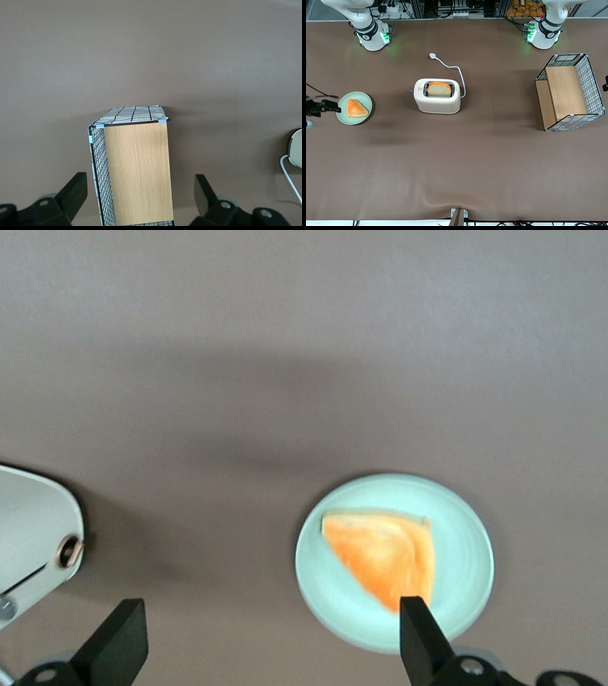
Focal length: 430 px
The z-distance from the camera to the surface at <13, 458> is 51.3 cm.
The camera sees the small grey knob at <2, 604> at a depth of 38.2 cm.
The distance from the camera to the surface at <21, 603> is 43.3 cm.
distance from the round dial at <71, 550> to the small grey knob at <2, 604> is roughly 10.7 cm
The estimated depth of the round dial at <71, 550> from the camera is 48.6 cm.
